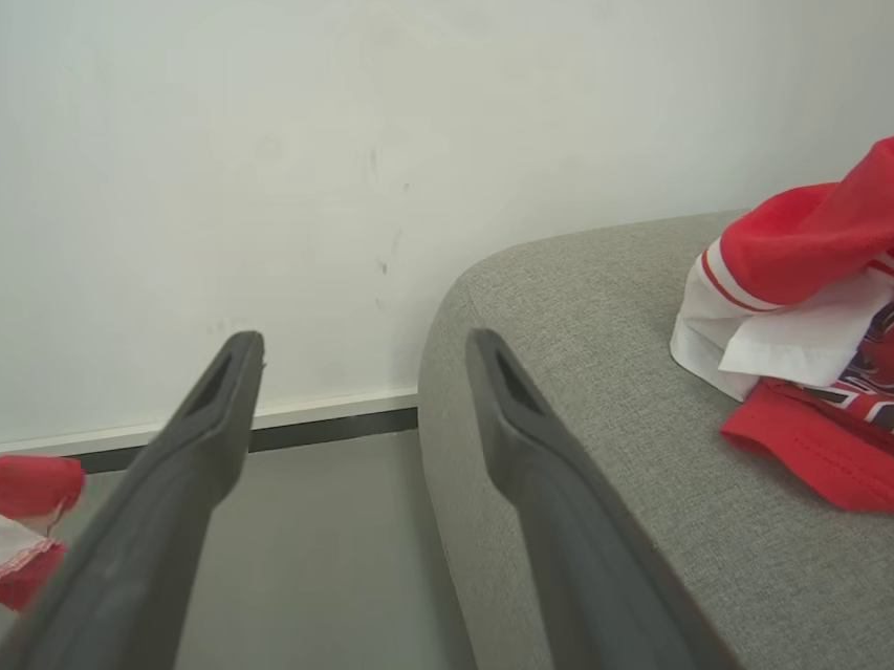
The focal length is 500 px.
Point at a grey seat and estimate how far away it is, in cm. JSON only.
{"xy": [827, 587], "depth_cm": 17.0}
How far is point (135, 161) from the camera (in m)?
0.475
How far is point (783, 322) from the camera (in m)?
0.216
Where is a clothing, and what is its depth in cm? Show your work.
Location: (865, 322)
Edge pixels: (862, 160), (862, 509)
Span in pixels = 509 − 160 = 349 px
Actual span ≈ 13.6 cm
Distance from the camera = focal length × actual span ÷ span in pixels = 500 × 13.6 ÷ 349 = 19.5 cm
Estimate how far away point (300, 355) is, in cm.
61.6
